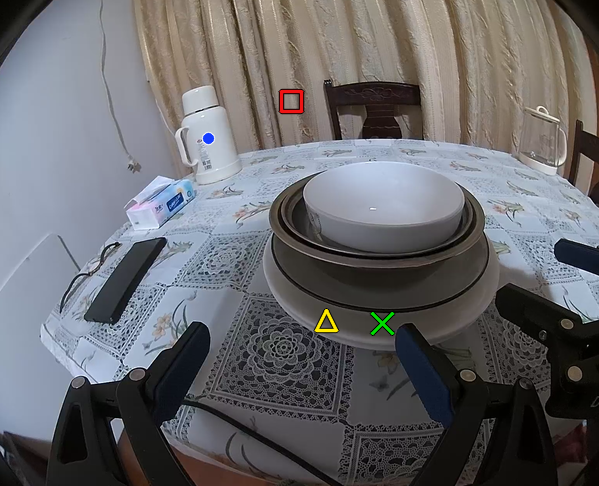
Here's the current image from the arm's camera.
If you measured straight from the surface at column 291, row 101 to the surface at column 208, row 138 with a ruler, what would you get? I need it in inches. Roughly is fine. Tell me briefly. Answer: approx 18 in
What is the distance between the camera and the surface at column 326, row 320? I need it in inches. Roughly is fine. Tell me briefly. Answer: Roughly 5 in.
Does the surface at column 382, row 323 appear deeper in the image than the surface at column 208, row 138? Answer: no
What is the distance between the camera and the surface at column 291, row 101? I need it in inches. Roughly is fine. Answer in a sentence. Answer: It's roughly 31 in from the lens.
